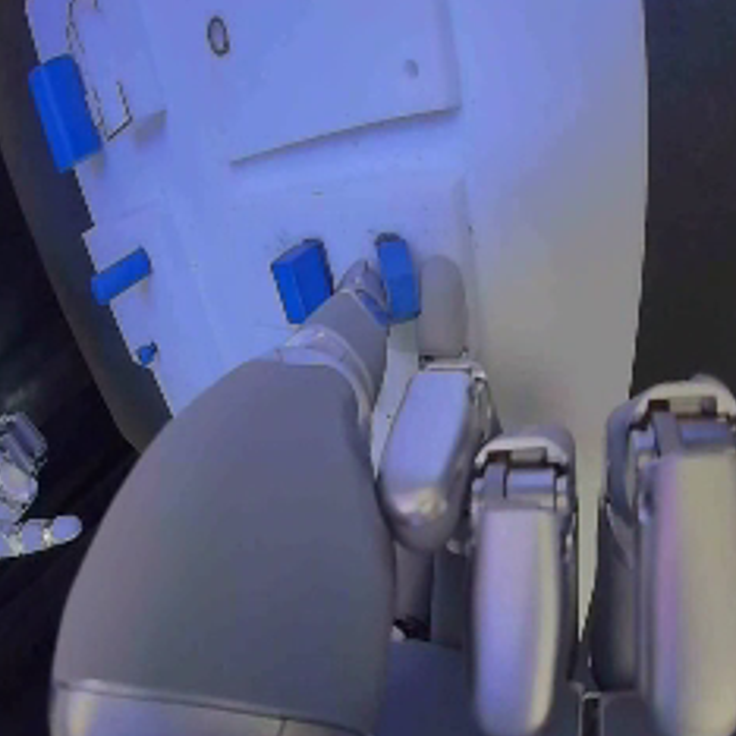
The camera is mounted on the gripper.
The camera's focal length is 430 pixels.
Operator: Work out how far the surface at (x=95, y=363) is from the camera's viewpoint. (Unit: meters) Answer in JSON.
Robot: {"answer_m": 0.511}
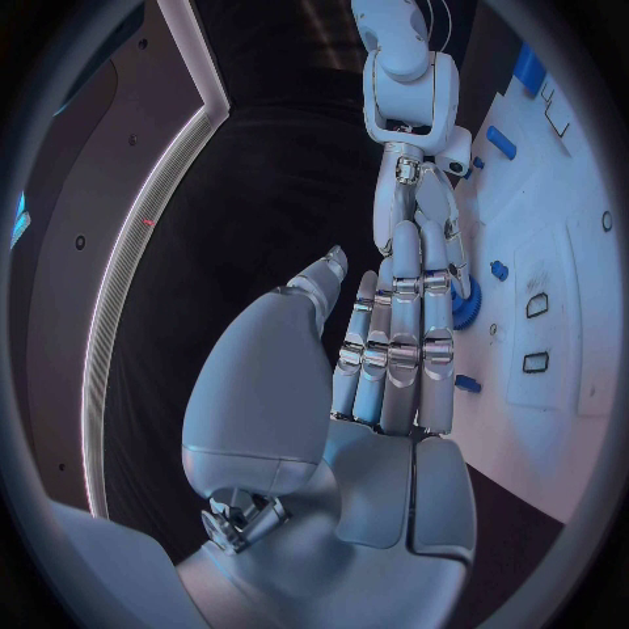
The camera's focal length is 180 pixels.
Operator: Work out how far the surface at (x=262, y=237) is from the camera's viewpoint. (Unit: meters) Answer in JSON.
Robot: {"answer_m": 0.686}
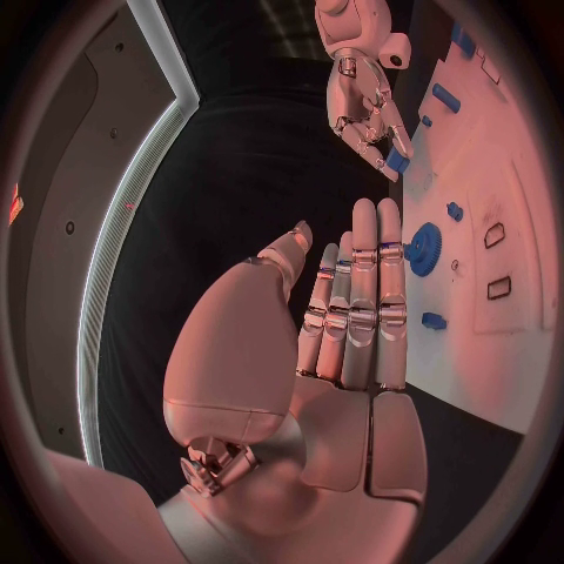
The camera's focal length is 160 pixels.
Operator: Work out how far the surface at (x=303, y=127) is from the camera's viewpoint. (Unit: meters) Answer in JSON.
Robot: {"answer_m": 0.731}
